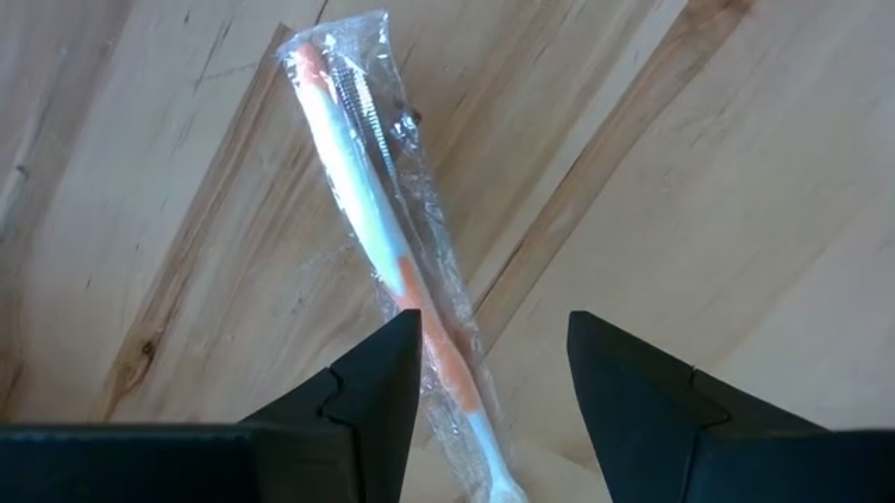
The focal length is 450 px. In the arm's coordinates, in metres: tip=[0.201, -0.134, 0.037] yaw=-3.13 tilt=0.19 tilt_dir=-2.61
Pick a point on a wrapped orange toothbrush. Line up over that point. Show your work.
Wrapped orange toothbrush: at (371, 210)
Going straight down, the gripper lands at: (465, 289)
Offset right in the image ≈ -0.028 m
Offset up in the image ≈ 0.026 m
Image right, in the arm's axes = (cos(yaw), sin(yaw)) = (cos(-3.13), sin(-3.13)) = (-1.000, -0.012)
Image up, in the arm's axes = (-sin(yaw), cos(yaw)) = (0.012, -1.000)
Move = offset right × image right + offset up × image up = -0.028 × (-1.000, -0.012) + 0.026 × (0.012, -1.000) = (0.028, -0.026) m
New position = tip + move = (0.201, -0.134) + (0.028, -0.026) = (0.229, -0.160) m
Length of the move = √(0.028² + (-0.026)²) = 0.038 m
Lined up to begin with (within 0.02 m)? 0.038 ≥ 0.02, so no
